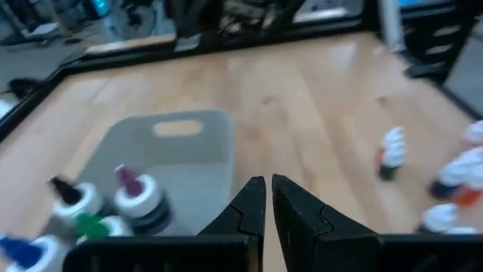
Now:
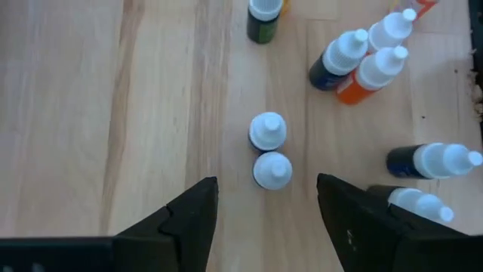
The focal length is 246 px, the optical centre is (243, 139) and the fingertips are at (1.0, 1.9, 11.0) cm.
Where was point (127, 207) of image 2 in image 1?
out of view
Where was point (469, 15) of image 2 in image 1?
out of view
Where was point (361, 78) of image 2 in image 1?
[472, 185]
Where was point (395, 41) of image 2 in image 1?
[478, 162]
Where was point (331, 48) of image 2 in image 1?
[443, 173]
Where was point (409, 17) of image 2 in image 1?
[477, 151]
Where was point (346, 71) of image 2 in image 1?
[458, 182]
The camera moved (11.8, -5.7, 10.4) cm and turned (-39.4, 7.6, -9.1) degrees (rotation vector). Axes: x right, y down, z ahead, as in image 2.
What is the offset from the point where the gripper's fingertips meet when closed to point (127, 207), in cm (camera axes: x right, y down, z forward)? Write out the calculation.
Match in image 1: out of view, so can't triangulate
Depth by eye ~ 13.8 cm
Right of the camera = (x - centre x) * depth / focal length = (127 - 243) * 13.8 / 246 = -6.5 cm
Down from the camera = (y - centre y) * depth / focal length = (207 - 139) * 13.8 / 246 = 3.8 cm
From the fingertips = (right, down, depth) - fingertips = (-6.5, 3.8, 13.8) - (1.0, 1.9, 11.0) = (-7.5, 1.9, 2.8) cm
Would closing now pinch that exact spot? no
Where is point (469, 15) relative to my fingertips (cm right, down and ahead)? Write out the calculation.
Match in image 1: out of view, so can't triangulate
Depth by eye ~ 16.5 cm
Right of the camera ~ 15.3 cm
Down from the camera ~ -8.4 cm
From the fingertips = (right, down, depth) - fingertips = (15.3, -8.4, 16.5) - (1.0, 1.9, 11.0) = (14.3, -10.3, 5.5) cm
Would closing now pinch that exact spot? no
